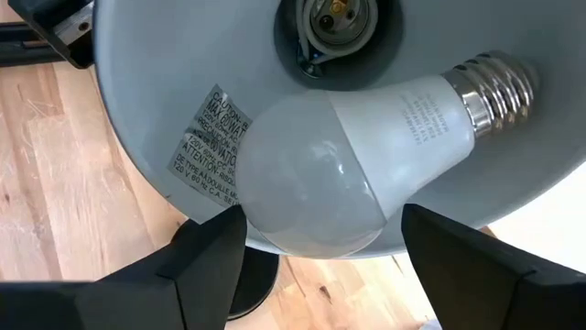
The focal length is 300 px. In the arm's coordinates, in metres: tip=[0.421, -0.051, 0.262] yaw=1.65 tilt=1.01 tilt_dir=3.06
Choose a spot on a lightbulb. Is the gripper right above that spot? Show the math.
Lightbulb: at (357, 156)
Where the gripper would land: (327, 216)
Error right in the image ≈ -0.001 m
Error up in the image ≈ 0.004 m
Image right, in the arm's axes = (cos(yaw), sin(yaw)) = (cos(1.65), sin(1.65)) = (-0.079, 0.997)
Image up, in the arm's axes = (-sin(yaw), cos(yaw)) = (-0.997, -0.079)
Move = error right × image right + error up × image up = -0.001 × (-0.079, 0.997) + 0.004 × (-0.997, -0.079) = (-0.004, -0.001) m
Goal = tip + move = (0.421, -0.051) + (-0.004, -0.001) = (0.417, -0.052) m
Length of the move = √((-0.004)² + (-0.001)²) = 0.004 m
Lined up (within 0.02 m)? 0.004 < 0.02, so yes
